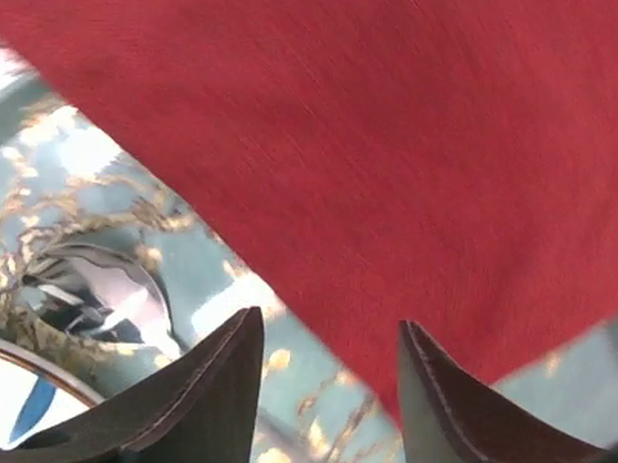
How far from the camera would you say point x=424, y=31 is?
~7.4 inches
Which one's further back, point x=221, y=364 or point x=296, y=336?
point x=296, y=336
In this picture, how far from the camera is point x=578, y=95?
~7.8 inches
Camera-to-point x=353, y=393 range?
~9.1 inches
From this vantage point, how far off is point x=200, y=174?
~7.9 inches
